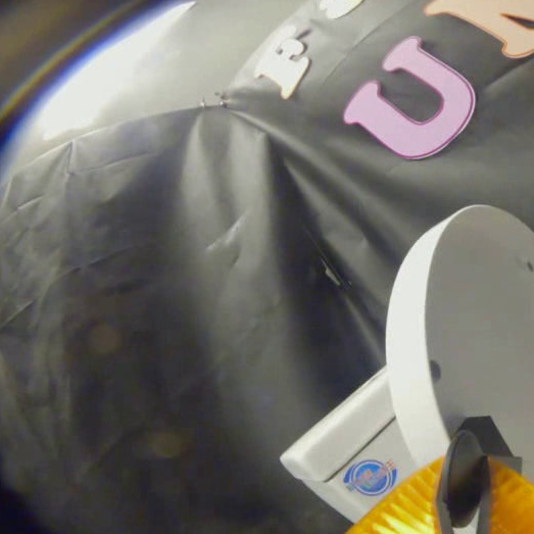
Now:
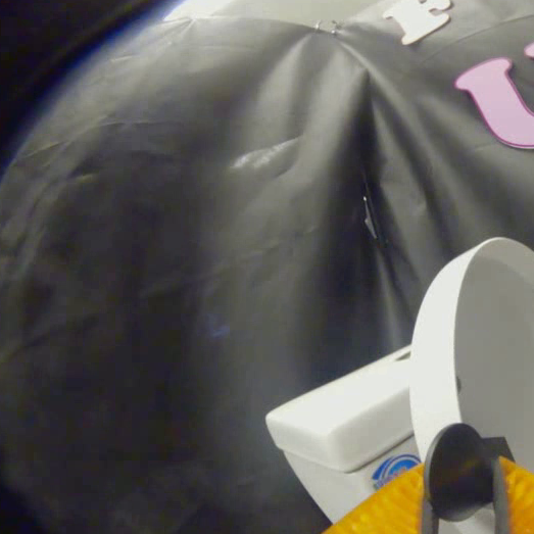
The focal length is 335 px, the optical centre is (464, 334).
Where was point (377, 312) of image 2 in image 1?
[361, 344]
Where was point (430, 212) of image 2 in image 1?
[372, 245]
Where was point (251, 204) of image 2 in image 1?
[222, 298]
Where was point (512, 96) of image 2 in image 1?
[393, 113]
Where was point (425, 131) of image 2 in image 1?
[334, 172]
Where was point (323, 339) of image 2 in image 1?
[322, 383]
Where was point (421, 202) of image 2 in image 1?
[361, 239]
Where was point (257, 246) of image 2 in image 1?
[241, 326]
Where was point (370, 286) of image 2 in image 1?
[347, 325]
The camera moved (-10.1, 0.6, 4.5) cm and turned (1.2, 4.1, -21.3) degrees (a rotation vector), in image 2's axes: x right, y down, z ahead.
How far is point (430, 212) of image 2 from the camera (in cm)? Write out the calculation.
In image 1: (372, 245)
Lens distortion: too large to triangulate
Estimated depth ≈ 75.4 cm
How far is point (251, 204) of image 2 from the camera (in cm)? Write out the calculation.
In image 1: (222, 298)
Lens distortion: too large to triangulate
Estimated depth ≈ 62.1 cm
